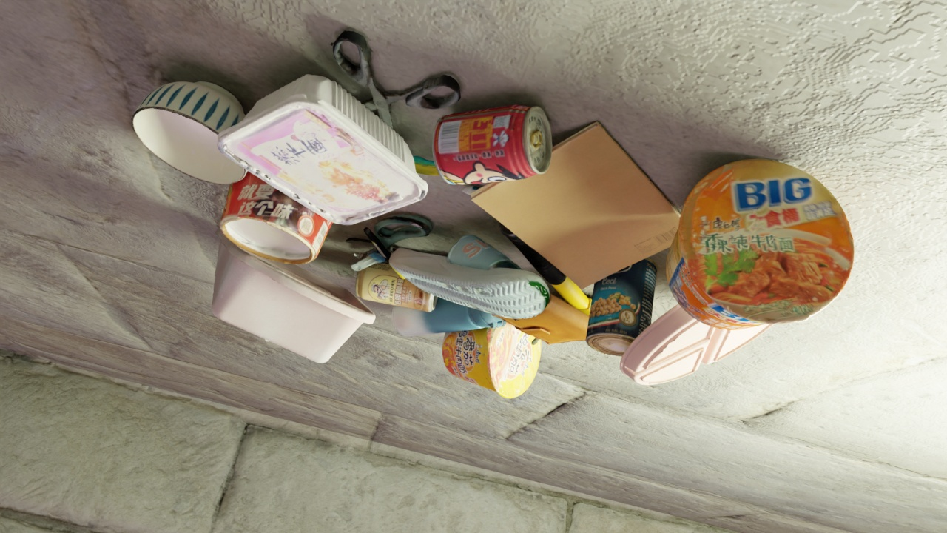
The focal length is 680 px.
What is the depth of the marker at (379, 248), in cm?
91.1
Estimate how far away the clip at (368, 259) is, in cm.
94.7
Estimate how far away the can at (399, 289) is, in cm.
99.9
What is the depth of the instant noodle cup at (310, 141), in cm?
66.2
